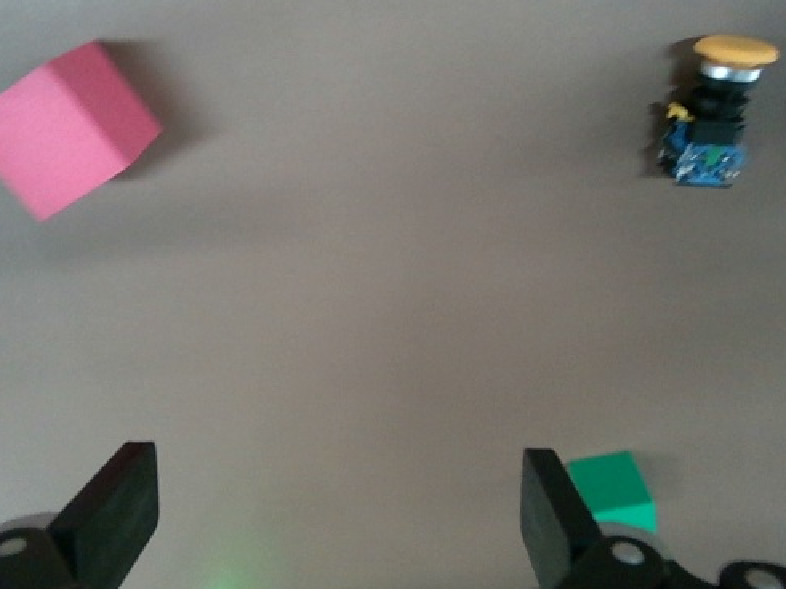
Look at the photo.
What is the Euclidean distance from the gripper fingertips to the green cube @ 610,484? Approximately 37.1 centimetres.
